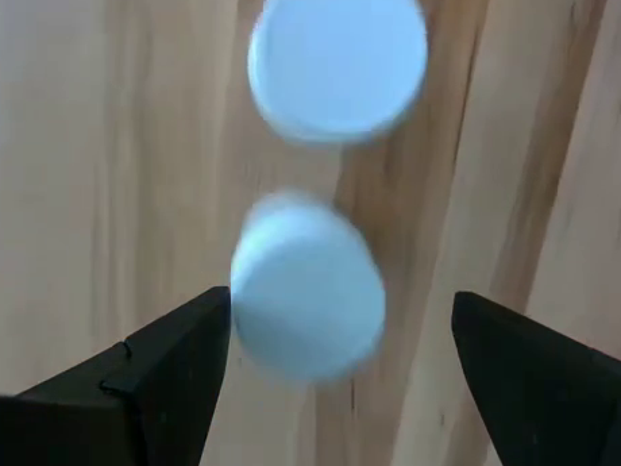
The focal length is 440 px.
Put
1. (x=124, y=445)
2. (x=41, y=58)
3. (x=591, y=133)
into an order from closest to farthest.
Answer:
(x=124, y=445)
(x=41, y=58)
(x=591, y=133)

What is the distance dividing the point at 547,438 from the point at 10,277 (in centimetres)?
17.9

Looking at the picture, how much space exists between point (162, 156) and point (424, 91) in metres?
0.099

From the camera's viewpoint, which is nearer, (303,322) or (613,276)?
(303,322)

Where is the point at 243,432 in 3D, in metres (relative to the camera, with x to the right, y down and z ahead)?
(-0.028, 0.085, 0.183)

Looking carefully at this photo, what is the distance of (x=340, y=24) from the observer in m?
0.088

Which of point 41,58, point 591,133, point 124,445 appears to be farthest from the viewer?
point 591,133

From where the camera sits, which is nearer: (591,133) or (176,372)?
(176,372)

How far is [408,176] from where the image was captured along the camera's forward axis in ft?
0.549

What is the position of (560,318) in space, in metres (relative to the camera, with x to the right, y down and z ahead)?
(0.107, 0.036, 0.185)

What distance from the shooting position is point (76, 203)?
16.0cm

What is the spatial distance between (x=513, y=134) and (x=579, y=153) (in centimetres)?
2.9

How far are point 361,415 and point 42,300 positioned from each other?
0.448ft

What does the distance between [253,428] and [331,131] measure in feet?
0.464

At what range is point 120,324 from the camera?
0.558ft

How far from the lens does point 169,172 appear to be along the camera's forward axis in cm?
16.0

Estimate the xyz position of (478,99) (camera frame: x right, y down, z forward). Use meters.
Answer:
(0.063, -0.050, 0.164)

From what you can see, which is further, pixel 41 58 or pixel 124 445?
pixel 41 58

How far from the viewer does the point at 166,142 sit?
158mm

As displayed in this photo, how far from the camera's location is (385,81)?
0.297ft

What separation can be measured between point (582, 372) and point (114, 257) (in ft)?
0.501

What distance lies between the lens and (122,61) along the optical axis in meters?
0.152

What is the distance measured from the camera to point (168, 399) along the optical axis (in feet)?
0.227
